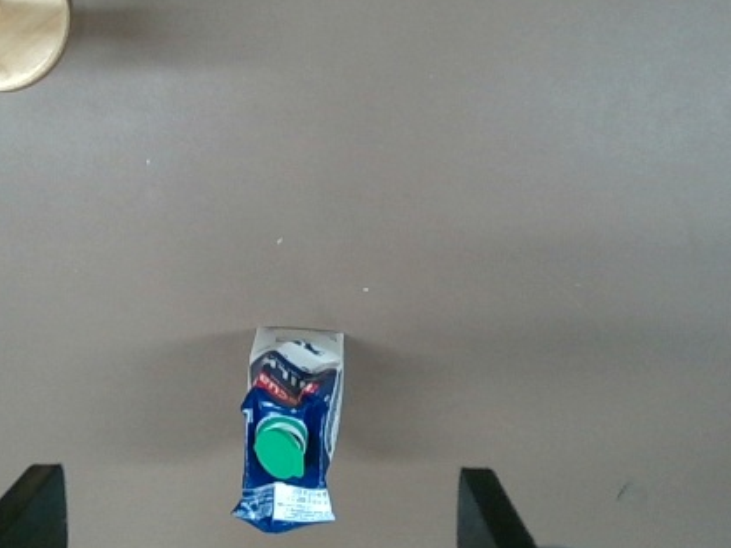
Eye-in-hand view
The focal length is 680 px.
<question>If we only count the gripper's forward direction, how far is the milk at (295, 452) from the fingertips? Reply in plain English.</question>
<answer>Something like 8.7 inches.</answer>
